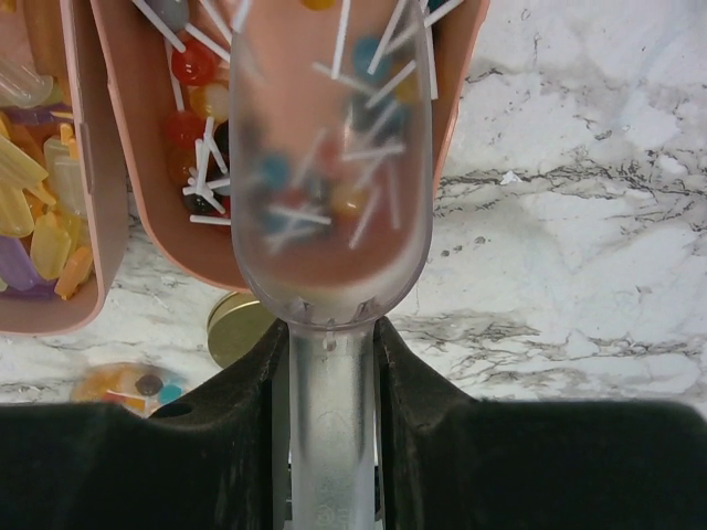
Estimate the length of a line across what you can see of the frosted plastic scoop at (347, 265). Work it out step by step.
Actual span ≈ 5.4 cm
Edges: (239, 265), (422, 265)
Apparent span = 422 - 239 = 183 px
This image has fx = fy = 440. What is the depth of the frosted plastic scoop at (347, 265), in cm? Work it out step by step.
Distance = focal length · actual span / apparent span = 440 · 5.4 / 183 = 13.0 cm
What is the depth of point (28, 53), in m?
0.12
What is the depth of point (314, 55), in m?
0.12
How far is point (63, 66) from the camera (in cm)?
12.6
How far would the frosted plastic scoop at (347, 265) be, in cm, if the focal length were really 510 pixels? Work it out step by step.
Distance = focal length · actual span / apparent span = 510 · 5.4 / 183 = 15.0 cm
